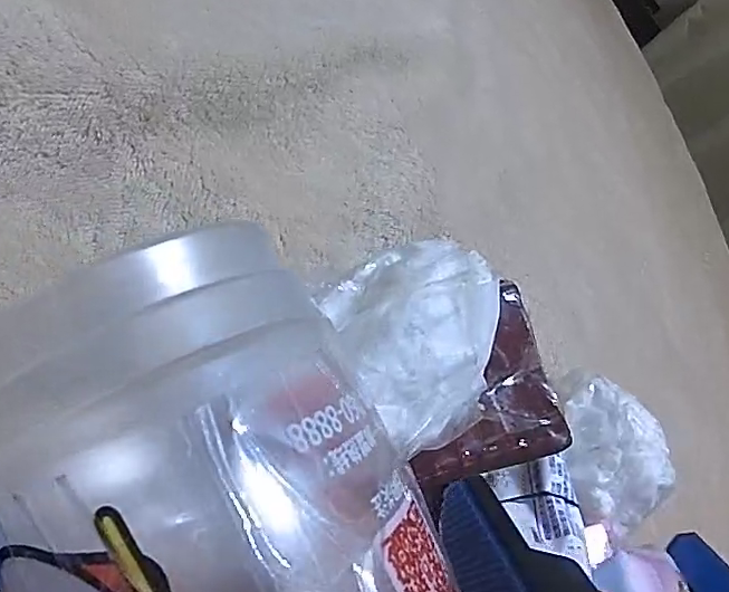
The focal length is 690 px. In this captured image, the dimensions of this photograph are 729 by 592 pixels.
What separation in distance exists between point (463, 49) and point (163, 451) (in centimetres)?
30.3

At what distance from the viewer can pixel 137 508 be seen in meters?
0.075

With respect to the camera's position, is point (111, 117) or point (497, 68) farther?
point (497, 68)

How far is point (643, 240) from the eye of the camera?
18.69 inches

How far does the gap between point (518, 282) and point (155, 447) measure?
0.678ft

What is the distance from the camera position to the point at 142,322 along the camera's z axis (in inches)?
3.25

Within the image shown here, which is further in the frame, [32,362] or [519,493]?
[519,493]

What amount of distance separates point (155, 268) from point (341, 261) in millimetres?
106

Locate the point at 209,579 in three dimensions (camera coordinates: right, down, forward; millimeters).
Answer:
(-17, 34, 75)

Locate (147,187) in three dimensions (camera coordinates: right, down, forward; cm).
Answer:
(-4.7, -2.4, 14.5)

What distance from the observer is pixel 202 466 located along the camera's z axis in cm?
7.8

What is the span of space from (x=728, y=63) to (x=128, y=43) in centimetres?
196.8

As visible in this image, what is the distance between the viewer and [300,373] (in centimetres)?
9.3

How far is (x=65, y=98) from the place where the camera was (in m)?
0.132

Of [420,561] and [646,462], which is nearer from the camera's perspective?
[420,561]

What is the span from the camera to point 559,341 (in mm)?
277

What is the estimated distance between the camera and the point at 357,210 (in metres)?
0.203
